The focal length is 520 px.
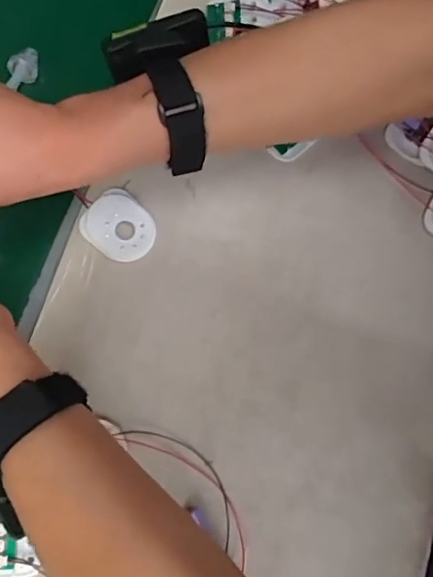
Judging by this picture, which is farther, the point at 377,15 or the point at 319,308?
the point at 319,308

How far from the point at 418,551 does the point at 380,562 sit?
1.12 inches

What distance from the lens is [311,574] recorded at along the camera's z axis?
38.1cm

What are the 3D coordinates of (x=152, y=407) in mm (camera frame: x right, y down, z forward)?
(-48, 89, 387)

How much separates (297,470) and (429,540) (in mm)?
106

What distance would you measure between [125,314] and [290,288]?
132 mm

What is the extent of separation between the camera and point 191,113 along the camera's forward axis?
0.979 feet

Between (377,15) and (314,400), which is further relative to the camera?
(314,400)

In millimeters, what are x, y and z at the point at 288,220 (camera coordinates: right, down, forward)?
(58, -55, 422)

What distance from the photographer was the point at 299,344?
407 mm

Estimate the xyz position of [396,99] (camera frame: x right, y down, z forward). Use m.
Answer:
(0.109, -0.115, 0.316)

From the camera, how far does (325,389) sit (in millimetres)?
399

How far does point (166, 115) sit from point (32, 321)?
0.190 meters

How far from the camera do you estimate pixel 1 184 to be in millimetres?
284

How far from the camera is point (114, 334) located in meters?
0.395

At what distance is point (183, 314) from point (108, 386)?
80mm

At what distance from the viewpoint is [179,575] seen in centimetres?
22.8

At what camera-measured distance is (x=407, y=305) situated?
420 mm

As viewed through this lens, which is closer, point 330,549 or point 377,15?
point 377,15

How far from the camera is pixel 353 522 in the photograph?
1.264 feet

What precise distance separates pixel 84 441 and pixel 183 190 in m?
0.219
